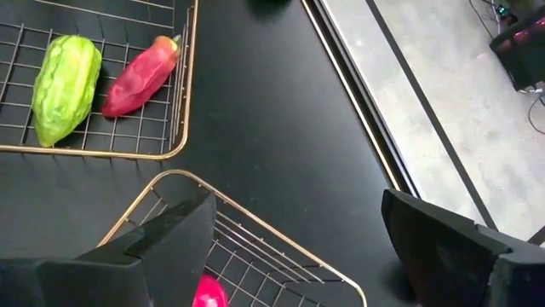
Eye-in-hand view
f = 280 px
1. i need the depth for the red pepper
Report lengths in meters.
0.329
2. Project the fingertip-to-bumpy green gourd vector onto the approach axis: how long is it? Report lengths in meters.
0.196
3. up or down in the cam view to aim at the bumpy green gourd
up
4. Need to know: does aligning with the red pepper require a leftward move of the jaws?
Yes.
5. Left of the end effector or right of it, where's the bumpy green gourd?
left
